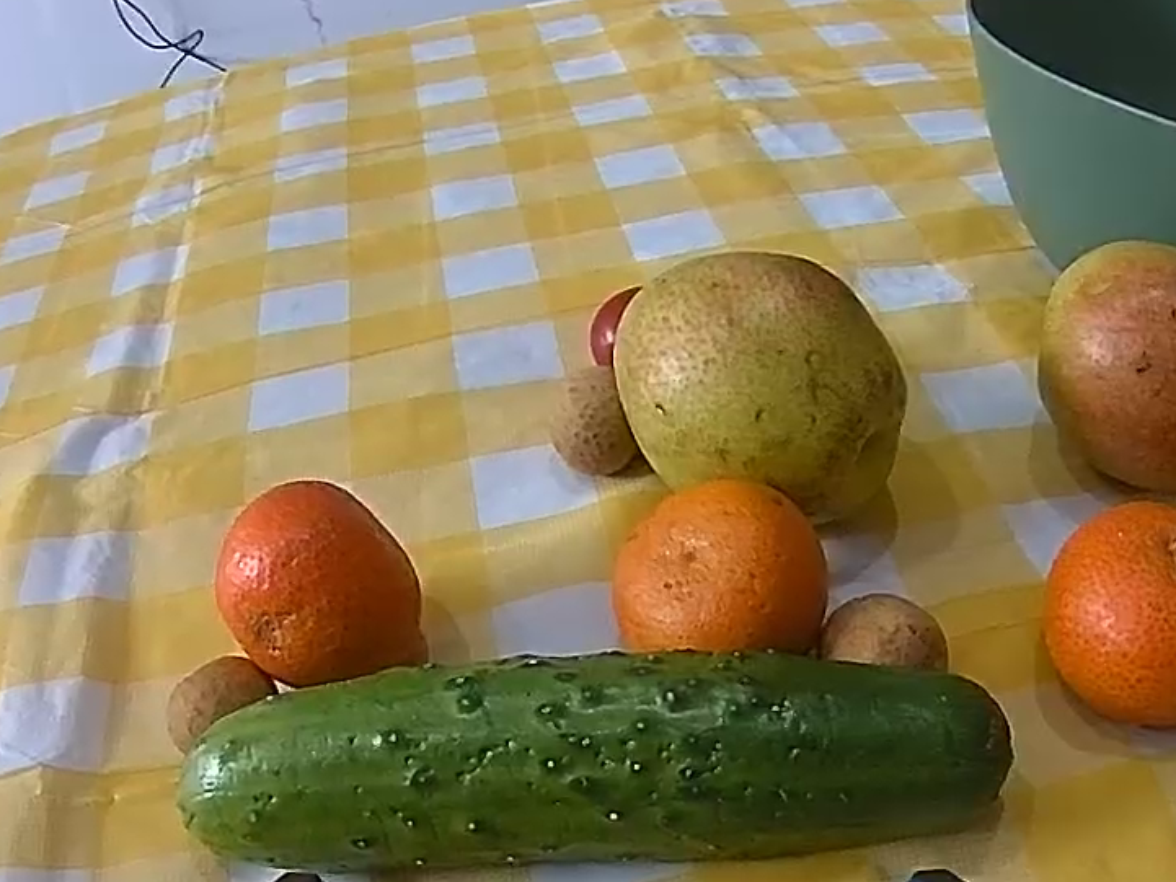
- What's the z-distance of the yellow-green pear from the camera? [mm] A rough figure will do.
= 250
- Is there a cucumber in view?
= yes
- Locate the reddish mango and estimate the distance from the camera (mm).
= (1168, 366), 253 millimeters
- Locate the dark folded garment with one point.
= dark folded garment not found
